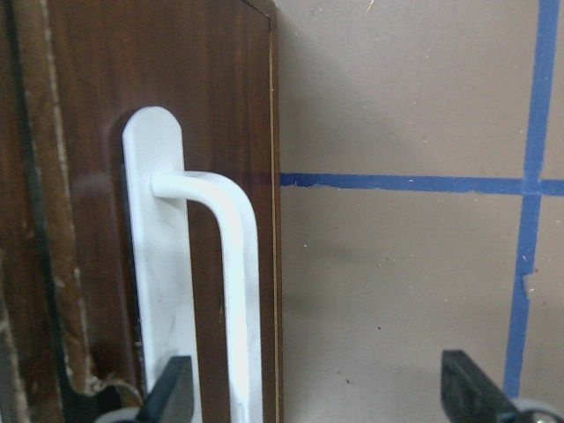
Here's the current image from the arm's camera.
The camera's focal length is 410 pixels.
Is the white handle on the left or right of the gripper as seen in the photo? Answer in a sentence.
Compared with the jaws, the white handle is off to the left.
